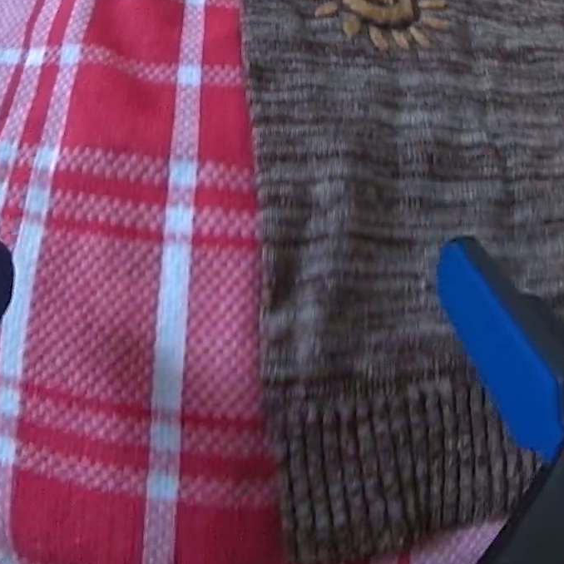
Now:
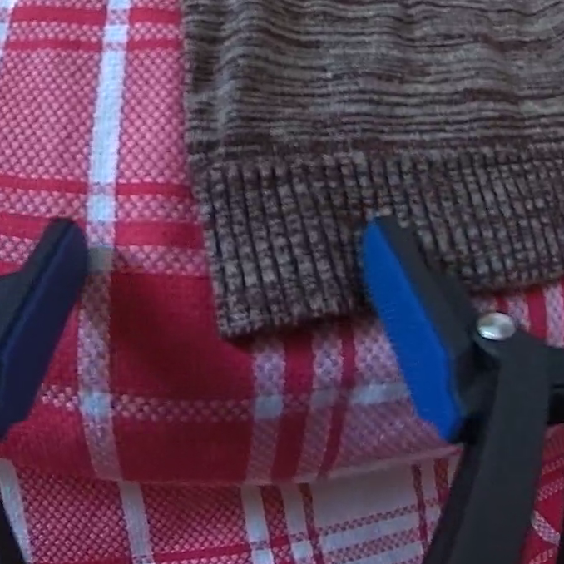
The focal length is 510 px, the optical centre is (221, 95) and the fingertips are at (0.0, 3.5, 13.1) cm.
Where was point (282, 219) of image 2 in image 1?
[358, 462]
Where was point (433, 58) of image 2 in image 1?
[531, 252]
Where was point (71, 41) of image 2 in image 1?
[125, 227]
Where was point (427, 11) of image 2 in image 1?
[530, 188]
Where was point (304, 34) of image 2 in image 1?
[397, 228]
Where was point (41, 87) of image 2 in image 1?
[92, 285]
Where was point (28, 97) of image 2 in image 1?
[78, 296]
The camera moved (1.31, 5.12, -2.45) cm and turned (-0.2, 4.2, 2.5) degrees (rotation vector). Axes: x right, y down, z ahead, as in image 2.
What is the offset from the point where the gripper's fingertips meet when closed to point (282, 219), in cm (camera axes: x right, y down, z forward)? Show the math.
Same point in image 1: (358, 462)
Lens distortion: too large to triangulate
Estimated depth ≈ 11.6 cm
Right of the camera = (x - centre x) · depth / focal length = (282 - 221) · 11.6 / 510 = 1.4 cm
Down from the camera = (y - centre y) · depth / focal length = (219 - 95) · 11.6 / 510 = 2.8 cm
Offset = (right, down, depth) - fingertips = (1.4, 2.8, 11.6) - (0.0, 3.5, 13.1) = (1.4, -0.7, -1.5) cm
Between the fingers? yes
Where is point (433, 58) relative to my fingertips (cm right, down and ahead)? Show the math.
Same point in image 1: (531, 252)
Lens distortion: too large to triangulate
Estimated depth ≈ 14.9 cm
Right of the camera ≈ 6.6 cm
Down from the camera ≈ -1.2 cm
Offset = (right, down, depth) - fingertips = (6.6, -1.2, 14.9) - (0.0, 3.5, 13.1) = (6.6, -4.7, 1.8) cm
Between the fingers? no
